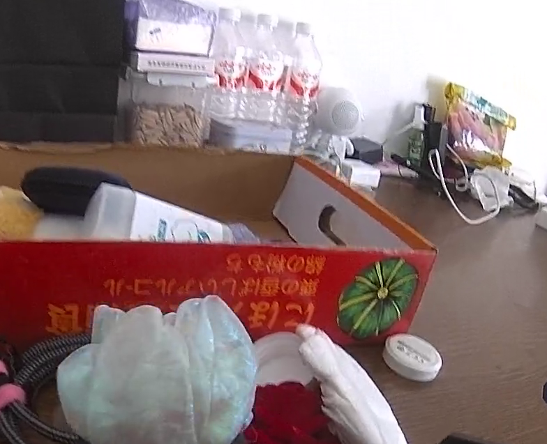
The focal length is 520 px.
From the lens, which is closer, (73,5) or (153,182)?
(153,182)

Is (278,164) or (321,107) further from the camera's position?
(321,107)

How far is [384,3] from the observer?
2.836 ft

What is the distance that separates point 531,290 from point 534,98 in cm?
73.1

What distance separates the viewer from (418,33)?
35.90 inches

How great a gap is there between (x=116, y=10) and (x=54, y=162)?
26.5cm

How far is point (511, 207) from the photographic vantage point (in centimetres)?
91.7

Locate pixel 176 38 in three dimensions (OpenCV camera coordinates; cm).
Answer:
(-11.1, -23.3, 62.1)

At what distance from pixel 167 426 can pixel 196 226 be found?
193mm

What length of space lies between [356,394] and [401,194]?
0.619 meters

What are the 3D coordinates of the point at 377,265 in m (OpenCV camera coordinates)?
(0.064, 0.025, 0.314)

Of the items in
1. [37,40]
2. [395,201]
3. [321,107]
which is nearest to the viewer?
[37,40]

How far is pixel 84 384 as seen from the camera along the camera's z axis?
0.380 feet

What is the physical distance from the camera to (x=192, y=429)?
0.374 feet

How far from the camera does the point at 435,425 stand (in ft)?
0.904

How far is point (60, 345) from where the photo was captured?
0.787 feet

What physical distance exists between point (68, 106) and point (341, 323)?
465 millimetres

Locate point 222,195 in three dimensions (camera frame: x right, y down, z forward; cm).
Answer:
(-5.0, -2.6, 50.9)

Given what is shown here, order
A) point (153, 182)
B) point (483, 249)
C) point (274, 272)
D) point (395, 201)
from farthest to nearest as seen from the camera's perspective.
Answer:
1. point (395, 201)
2. point (483, 249)
3. point (153, 182)
4. point (274, 272)

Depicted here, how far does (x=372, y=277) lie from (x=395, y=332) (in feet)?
0.178

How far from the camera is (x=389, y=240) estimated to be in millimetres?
378

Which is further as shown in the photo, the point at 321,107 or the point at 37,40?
the point at 321,107

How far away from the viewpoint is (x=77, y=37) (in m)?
0.589
